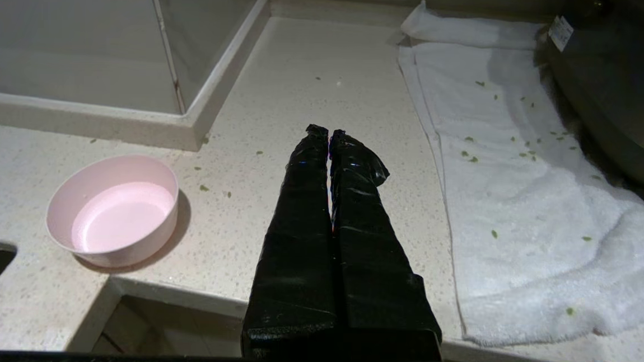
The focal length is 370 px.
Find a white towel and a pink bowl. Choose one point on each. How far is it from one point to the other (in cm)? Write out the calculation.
White towel: at (549, 228), depth ≈ 36.8 cm
Pink bowl: at (111, 217), depth ≈ 37.8 cm
Offset across the image ≈ 45.1 cm
Depth offset = 37.8 − 36.8 = 1.0 cm
Straight-line distance = √(offset across the image² + depth offset²) = √(45.1² + 1.0²) = 45.1 cm
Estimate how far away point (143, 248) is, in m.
0.32
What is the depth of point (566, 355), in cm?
29.0
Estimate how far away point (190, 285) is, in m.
0.33
